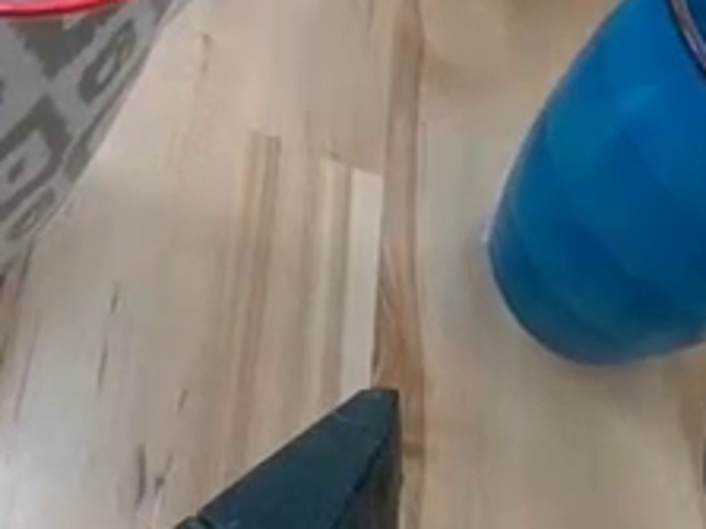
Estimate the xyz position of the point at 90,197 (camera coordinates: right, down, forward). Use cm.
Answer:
(-6.2, -1.6, 25.4)

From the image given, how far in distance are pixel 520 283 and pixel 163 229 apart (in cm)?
9.6

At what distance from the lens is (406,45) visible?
13.11 inches

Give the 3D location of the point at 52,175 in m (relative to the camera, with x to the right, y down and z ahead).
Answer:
(-0.051, -0.015, 0.184)

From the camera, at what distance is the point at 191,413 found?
9.26 inches

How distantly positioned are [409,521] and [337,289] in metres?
0.063

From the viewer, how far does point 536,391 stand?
0.916 ft

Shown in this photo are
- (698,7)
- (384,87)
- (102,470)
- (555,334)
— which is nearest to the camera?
(102,470)

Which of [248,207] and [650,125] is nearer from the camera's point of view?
[650,125]

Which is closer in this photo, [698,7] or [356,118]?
[698,7]

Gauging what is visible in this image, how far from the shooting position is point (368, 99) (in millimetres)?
312

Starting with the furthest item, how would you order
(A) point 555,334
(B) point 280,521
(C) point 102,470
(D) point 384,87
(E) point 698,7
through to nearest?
1. (D) point 384,87
2. (A) point 555,334
3. (E) point 698,7
4. (C) point 102,470
5. (B) point 280,521

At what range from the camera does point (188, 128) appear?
0.277 metres

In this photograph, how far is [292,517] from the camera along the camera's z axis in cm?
7.5

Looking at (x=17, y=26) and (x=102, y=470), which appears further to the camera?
(x=102, y=470)

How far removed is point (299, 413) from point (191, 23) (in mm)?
121

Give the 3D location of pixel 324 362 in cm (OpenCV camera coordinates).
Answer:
(-0.6, 2.4, 25.6)

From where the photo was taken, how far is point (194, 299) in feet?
0.824

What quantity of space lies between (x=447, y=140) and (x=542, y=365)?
78mm

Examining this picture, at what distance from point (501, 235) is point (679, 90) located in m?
0.086

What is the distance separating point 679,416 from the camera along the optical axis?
29.6cm

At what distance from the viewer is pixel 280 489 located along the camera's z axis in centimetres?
8.1

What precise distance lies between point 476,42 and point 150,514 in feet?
0.657
